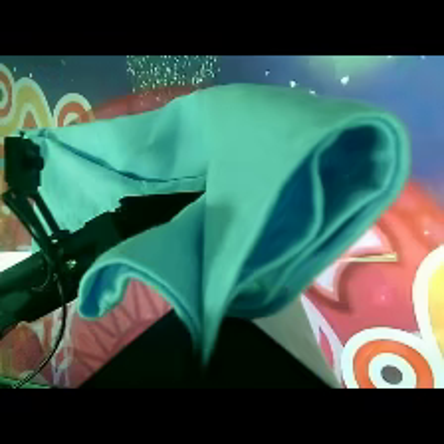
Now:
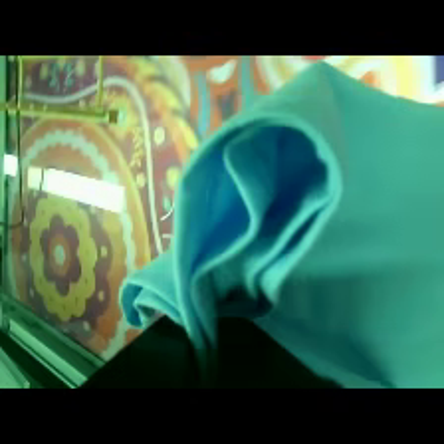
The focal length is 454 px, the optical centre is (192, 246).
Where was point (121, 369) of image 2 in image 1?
on the gripper
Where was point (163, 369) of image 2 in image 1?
on the gripper
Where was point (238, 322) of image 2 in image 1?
on the gripper
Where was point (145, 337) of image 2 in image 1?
on the gripper
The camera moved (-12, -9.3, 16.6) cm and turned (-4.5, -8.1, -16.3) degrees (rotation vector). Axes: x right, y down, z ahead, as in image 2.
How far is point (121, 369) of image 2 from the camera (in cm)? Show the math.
Same point in image 1: it moves with the camera, so can't triangulate
Depth by eye ≈ 10.6 cm
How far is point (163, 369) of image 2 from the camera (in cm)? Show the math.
Same point in image 1: it moves with the camera, so can't triangulate
Depth by eye ≈ 10.6 cm
